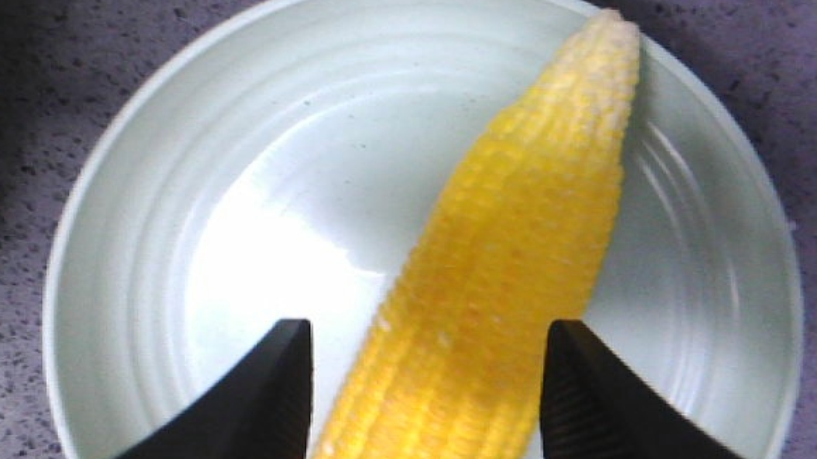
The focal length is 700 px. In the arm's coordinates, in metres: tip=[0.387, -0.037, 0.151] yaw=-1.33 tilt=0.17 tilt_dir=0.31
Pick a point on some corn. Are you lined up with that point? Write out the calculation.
Corn: pixel (425, 437)
Going straight down, the gripper lands at: (432, 283)
Gap right in the image ~ 0.000 m
Gap up in the image ~ -0.039 m
Image right, in the arm's axes = (cos(yaw), sin(yaw)) = (cos(-1.33), sin(-1.33)) = (0.238, -0.971)
Image up, in the arm's axes = (-sin(yaw), cos(yaw)) = (0.971, 0.238)
Move = gap right * image right + gap up * image up = 0.000 * (0.238, -0.971) + (-0.039) * (0.971, 0.238) = (-0.038, -0.009) m
New position = tip + move = (0.387, -0.037) + (-0.038, -0.009) = (0.349, -0.046) m
Length of the move = sqrt((-0.038)**2 + (-0.009)**2) = 0.039 m
Lined up (within 0.02 m)? 0.039 >= 0.02, so no
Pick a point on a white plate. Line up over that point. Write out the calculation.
White plate: pixel (258, 189)
Going straight down, the gripper lands at: (432, 283)
Gap right in the image ~ -0.049 m
Gap up in the image ~ 0.015 m
Image right, in the arm's axes = (cos(yaw), sin(yaw)) = (cos(-1.33), sin(-1.33)) = (0.238, -0.971)
Image up, in the arm's axes = (-sin(yaw), cos(yaw)) = (0.971, 0.238)
Move = gap right * image right + gap up * image up = -0.049 * (0.238, -0.971) + 0.015 * (0.971, 0.238) = (0.003, 0.051) m
New position = tip + move = (0.387, -0.037) + (0.003, 0.051) = (0.390, 0.014) m
Length of the move = sqrt(0.003**2 + 0.051**2) = 0.051 m
Already lined up (within 0.02 m)? 0.051 >= 0.02, so no
